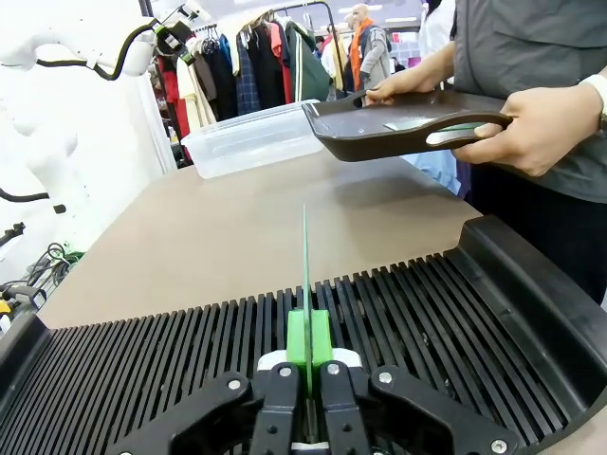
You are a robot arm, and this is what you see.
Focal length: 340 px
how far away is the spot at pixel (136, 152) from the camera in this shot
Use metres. 1.773 m
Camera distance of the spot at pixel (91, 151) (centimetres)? 171.9 cm
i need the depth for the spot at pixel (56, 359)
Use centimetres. 24.5 cm
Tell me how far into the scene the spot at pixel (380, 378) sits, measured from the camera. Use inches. 3.9 in
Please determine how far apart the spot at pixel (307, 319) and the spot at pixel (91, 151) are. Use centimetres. 209.9 cm
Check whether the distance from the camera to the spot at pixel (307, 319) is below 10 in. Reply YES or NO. YES
